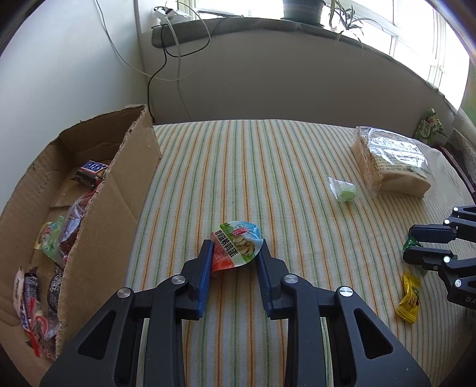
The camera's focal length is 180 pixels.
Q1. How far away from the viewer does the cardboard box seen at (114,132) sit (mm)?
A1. About 171mm

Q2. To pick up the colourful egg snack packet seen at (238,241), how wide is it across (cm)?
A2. About 3.1cm

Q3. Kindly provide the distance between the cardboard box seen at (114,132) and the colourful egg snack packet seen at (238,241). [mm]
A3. About 186mm

